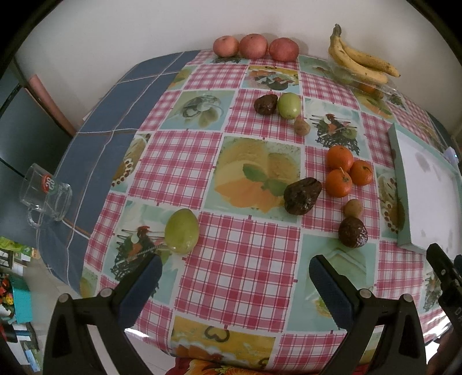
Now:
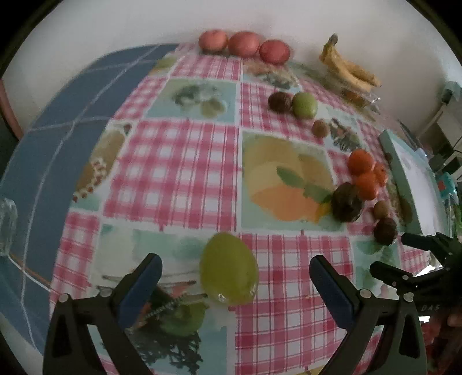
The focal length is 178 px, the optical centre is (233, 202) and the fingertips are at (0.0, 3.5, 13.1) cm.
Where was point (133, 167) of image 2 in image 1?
[148, 166]
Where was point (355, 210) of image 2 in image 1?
[297, 204]
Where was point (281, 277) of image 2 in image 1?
[223, 247]
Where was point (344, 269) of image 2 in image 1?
[285, 256]
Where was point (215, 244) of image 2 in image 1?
[174, 215]
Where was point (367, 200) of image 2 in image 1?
[336, 197]
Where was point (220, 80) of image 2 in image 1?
[221, 89]
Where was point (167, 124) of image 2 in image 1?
[173, 134]
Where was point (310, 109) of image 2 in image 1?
[290, 110]
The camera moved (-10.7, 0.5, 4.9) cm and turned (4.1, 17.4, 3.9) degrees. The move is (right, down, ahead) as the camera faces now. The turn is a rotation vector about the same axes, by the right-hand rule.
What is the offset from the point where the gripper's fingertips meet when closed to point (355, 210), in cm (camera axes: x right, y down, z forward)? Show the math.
Same point in image 1: (297, 204)
Lens distortion: too large to triangulate
Estimated depth ≈ 14.5 cm
Right of the camera ≈ 12.0 cm
Down from the camera ≈ 0.7 cm
From the fingertips = (right, down, depth) − fingertips = (12.0, 0.7, 14.5) − (0.0, 3.5, 13.1) = (12.0, -2.8, 1.4) cm
Is that point where the fingertips would close? no
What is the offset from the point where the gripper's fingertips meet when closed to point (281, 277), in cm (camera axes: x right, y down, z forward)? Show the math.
Same point in image 1: (223, 247)
Lens distortion: small
With the camera's turn undone = (223, 247) rotated by (-4.1, -17.4, -3.9) degrees = (169, 267)
Shift in x = 169 − 281 = -112 px
Pixels from centre = 169 − 233 = -64 px
Depth = (focal length × move right − pixels from centre × move ahead) ÷ shift = (178 × (-10.7) − (-64) × 4.9) ÷ (-112) = (-1904.6 − (-313.6)) ÷ (-112) = -1591 ÷ (-112) = 14.2 cm
Right of the camera ≈ 4.1 cm
Down from the camera ≈ 6.6 cm
From the fingertips = (right, down, depth) − fingertips = (4.1, 6.6, 14.2) − (0.0, 3.5, 13.1) = (4.1, 3.1, 1.1) cm
Is that point where the fingertips would close? no
